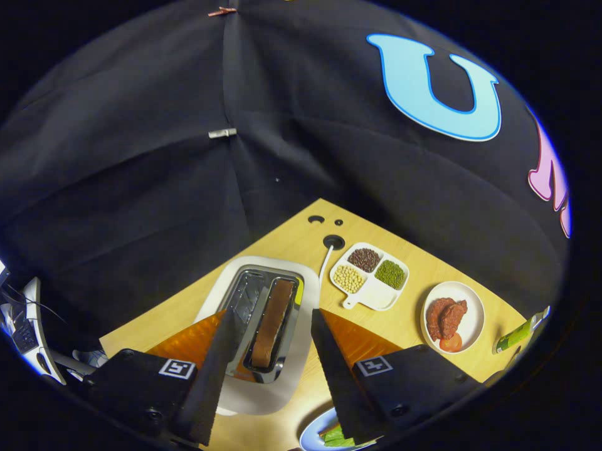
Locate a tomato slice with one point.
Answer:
(451, 343)

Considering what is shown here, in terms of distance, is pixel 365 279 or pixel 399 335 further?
pixel 365 279

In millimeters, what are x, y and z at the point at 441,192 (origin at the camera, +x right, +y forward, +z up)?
(346, 412, 94)

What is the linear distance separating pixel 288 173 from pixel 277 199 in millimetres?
153

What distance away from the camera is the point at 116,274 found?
49.3cm

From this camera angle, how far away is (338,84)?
40.4 cm

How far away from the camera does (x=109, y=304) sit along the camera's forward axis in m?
0.474

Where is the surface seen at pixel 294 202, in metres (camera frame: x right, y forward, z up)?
(-0.025, 0.819, 0.105)

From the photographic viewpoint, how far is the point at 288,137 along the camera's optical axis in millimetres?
634

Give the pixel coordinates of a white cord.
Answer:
(325, 263)

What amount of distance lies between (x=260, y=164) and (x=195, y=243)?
1.460 ft

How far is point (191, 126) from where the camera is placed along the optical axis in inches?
21.07

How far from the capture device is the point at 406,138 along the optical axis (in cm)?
39.9

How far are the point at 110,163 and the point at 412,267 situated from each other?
86.1 centimetres

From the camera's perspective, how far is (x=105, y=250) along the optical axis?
17.36 inches

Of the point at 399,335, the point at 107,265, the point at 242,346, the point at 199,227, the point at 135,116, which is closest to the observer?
the point at 242,346

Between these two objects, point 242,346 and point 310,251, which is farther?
point 310,251

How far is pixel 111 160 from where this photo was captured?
361 millimetres

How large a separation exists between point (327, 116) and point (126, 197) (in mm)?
656
